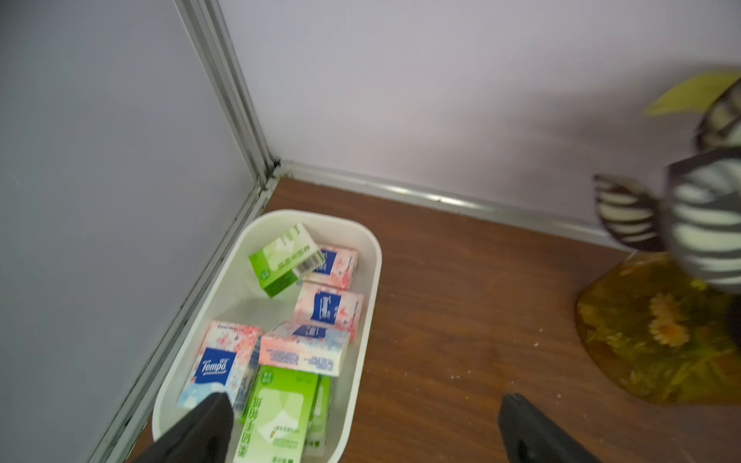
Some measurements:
To point the jaws dead-on at the green-and-white pocket tissue packet at (x=279, y=409), how much should they move horizontally and vertically in the gripper's frame?
A) 7.9 centimeters right, 12.6 centimeters down B) 7.9 centimeters right, 12.6 centimeters up C) 7.9 centimeters left, 12.6 centimeters down D) 7.9 centimeters left, 12.6 centimeters up
C

How far is the white oblong plastic storage box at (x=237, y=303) from my fingertips?
A) 40.3 centimeters B) 26.4 centimeters
B

The green-and-white pocket tissue packet at (x=279, y=409) — how far ahead of the fingertips along the approach axis?
A) 16.5 centimeters B) 8.1 centimeters C) 3.9 centimeters D) 33.7 centimeters
B

